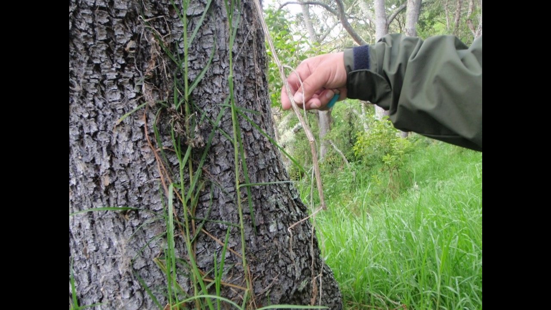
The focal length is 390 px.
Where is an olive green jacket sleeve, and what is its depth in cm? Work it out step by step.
Location: (422, 85)
Opposite edges: (344, 53), (481, 109)
Size in the image = sqrt((481 - 344)^2 + (109 - 53)^2) = 148 px
True size ≈ 26.4 cm
Distance = focal length * true size / size in the image = 390 * 26.4 / 148 = 69.6 cm
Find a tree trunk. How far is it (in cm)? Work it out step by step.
Location: (324, 131)
Opposite edges: (322, 159), (324, 111)
Size in the image = sqrt((324 - 322)^2 + (159 - 111)^2) = 48 px
True size ≈ 58.8 cm
Distance = focal length * true size / size in the image = 390 * 58.8 / 48 = 477.8 cm
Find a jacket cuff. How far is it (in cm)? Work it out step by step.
Location: (365, 78)
Opposite edges: (349, 48), (385, 109)
Size in the image = sqrt((385 - 349)^2 + (109 - 48)^2) = 71 px
True size ≈ 13.8 cm
Distance = focal length * true size / size in the image = 390 * 13.8 / 71 = 75.8 cm
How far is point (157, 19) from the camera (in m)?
0.572
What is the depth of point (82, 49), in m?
0.543
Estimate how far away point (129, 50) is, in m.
0.555
